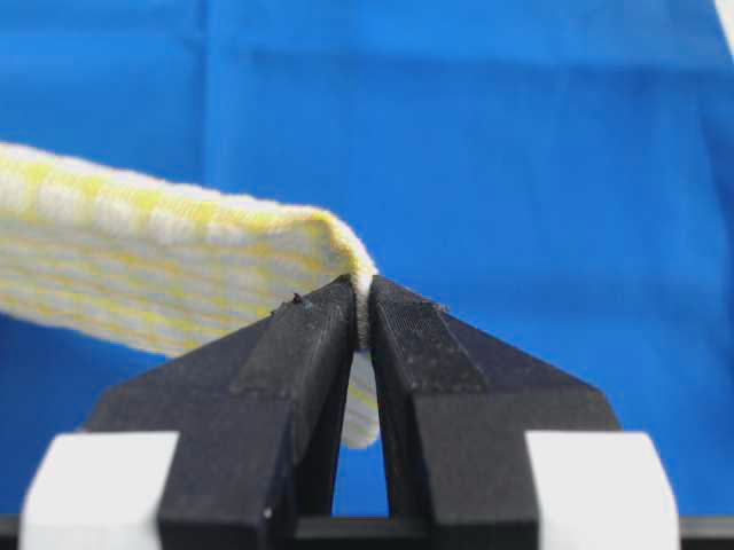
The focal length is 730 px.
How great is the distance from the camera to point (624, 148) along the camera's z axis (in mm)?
376

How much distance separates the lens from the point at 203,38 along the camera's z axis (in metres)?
0.355

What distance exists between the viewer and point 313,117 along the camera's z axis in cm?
34.9

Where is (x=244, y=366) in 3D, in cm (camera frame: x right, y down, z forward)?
(-1.4, 1.2, 9.2)

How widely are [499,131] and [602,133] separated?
57 millimetres

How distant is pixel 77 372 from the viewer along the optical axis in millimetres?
282

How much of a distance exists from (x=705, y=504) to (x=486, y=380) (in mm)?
275

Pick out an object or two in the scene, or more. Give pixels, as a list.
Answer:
- hem (172, 265)

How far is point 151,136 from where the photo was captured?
1.079 ft

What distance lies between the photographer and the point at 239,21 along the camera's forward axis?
36.2 cm

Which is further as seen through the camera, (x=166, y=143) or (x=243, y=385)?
(x=166, y=143)

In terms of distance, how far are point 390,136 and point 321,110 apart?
3.5 cm

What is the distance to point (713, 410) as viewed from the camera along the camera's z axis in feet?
1.073

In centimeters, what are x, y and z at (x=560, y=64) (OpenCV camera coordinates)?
(11.0, -11.0, 38.9)

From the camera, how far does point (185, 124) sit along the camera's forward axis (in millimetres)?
335

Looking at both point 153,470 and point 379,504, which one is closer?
point 153,470

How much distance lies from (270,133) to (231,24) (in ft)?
0.213

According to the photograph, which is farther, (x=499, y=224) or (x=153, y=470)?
(x=499, y=224)
